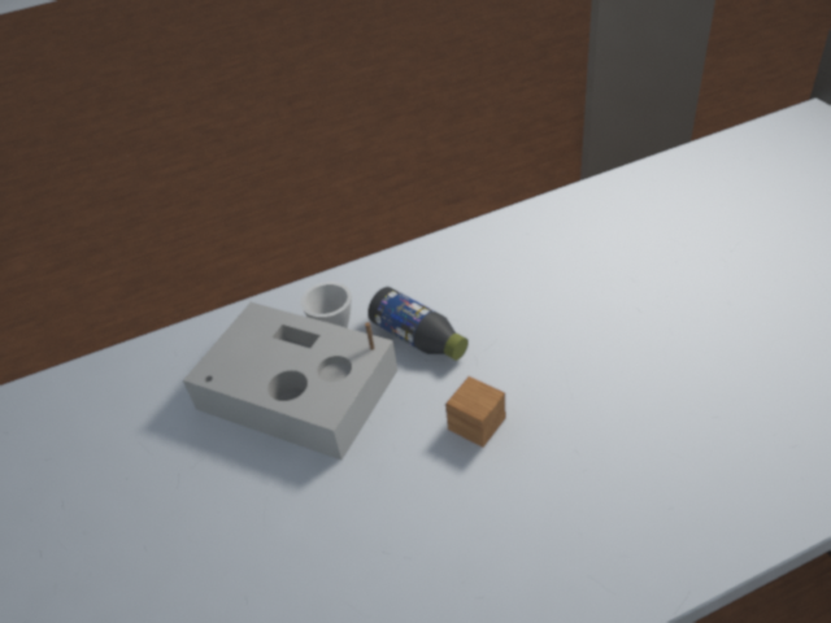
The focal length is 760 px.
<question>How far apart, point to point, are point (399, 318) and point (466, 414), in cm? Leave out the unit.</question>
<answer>17</answer>
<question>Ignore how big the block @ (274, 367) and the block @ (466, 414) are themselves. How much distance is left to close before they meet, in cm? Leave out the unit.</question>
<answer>9</answer>
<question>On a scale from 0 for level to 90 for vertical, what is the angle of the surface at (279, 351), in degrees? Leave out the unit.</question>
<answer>0</answer>
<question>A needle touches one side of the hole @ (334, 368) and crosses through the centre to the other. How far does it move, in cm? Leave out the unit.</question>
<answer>4</answer>
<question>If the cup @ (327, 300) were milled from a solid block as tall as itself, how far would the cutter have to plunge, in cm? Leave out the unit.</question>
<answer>5</answer>
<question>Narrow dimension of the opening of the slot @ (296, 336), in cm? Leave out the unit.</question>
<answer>2</answer>
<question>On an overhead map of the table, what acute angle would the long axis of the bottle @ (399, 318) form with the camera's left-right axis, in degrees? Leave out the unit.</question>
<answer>42</answer>
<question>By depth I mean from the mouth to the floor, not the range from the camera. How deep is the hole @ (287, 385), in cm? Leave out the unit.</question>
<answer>3</answer>
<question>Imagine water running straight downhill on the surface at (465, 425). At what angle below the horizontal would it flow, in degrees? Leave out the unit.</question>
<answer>90</answer>
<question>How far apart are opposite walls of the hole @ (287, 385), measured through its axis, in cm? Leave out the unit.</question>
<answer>5</answer>
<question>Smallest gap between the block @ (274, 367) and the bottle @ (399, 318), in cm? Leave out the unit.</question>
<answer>3</answer>
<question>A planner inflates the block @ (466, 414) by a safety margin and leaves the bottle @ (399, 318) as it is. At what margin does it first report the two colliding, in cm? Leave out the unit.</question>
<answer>5</answer>
